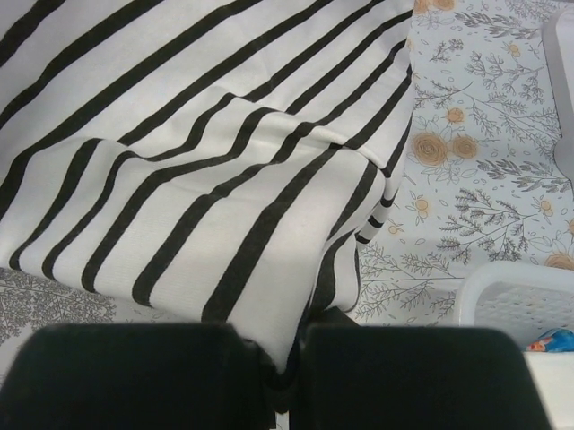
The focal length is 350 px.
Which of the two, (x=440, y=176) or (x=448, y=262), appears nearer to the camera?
(x=448, y=262)

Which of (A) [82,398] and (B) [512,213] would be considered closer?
(A) [82,398]

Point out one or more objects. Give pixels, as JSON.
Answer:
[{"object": "striped cloth", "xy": [197, 170]}]

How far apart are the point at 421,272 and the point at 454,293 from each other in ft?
0.119

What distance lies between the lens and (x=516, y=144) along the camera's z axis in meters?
0.390

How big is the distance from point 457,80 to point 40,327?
49.2 centimetres

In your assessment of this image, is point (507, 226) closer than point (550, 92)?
Yes

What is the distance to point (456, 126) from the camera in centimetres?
38.8

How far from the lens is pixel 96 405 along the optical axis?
0.029 meters

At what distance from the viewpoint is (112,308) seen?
0.302m

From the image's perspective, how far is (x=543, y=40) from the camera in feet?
1.421

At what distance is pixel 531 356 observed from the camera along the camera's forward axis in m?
0.283

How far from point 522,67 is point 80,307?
544 mm

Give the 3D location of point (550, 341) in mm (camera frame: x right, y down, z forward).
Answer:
(218, 102, 289)

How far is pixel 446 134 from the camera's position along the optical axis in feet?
1.260

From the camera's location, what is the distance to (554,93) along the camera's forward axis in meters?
0.412

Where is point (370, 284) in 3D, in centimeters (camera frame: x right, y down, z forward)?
(7.8, 6.1, 33.0)

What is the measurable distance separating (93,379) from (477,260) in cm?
37.9
